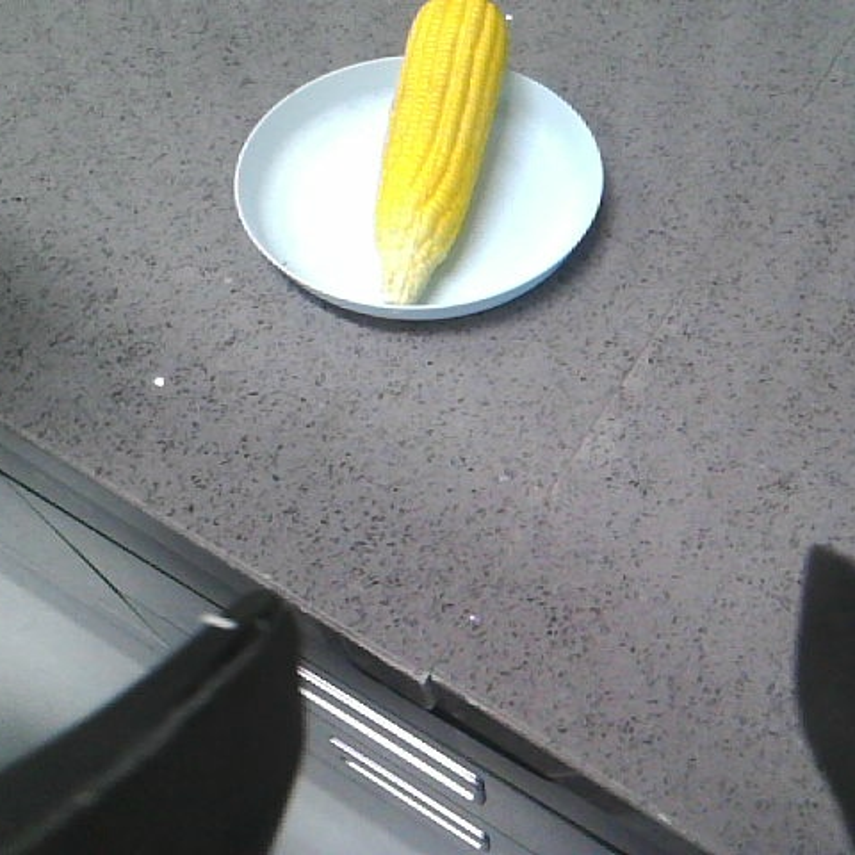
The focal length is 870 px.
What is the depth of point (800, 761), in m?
0.31
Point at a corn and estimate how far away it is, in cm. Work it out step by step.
Pixel: (455, 63)
Edge pixels: (388, 139), (481, 161)
Size in the image = √((481 − 388)² + (161 − 139)²) = 96 px
Physical size ≈ 4.6 cm
Depth = focal length × physical size / size in the image = 870 × 4.6 / 96 = 41.7 cm
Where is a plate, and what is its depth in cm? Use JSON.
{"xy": [307, 170], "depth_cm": 45.7}
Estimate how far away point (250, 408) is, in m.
0.38
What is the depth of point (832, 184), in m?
0.47
